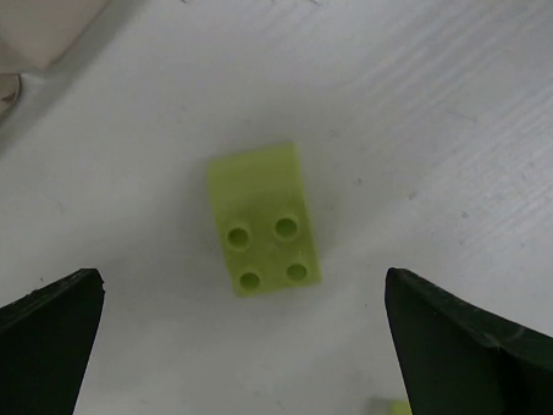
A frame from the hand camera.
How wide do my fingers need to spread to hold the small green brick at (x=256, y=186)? 3.0 cm
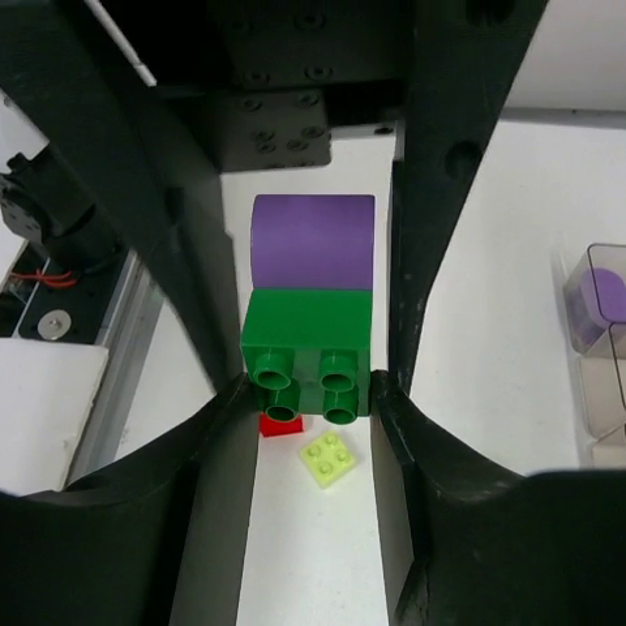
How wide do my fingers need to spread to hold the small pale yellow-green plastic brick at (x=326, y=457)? 3.3 cm
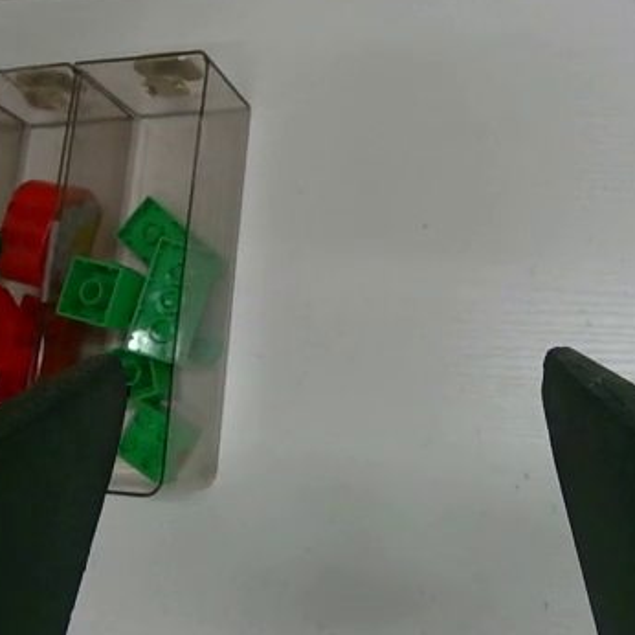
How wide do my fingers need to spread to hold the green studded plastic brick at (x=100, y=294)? 3.9 cm
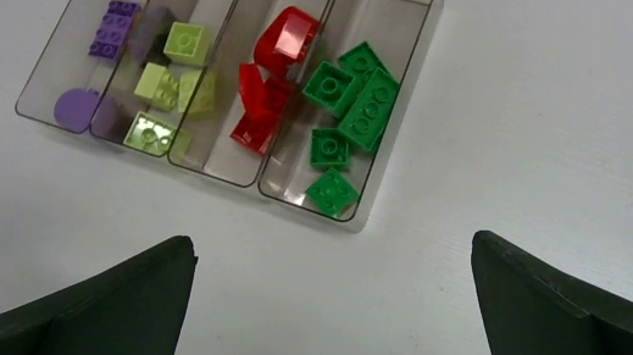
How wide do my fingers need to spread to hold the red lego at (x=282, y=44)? 4.1 cm
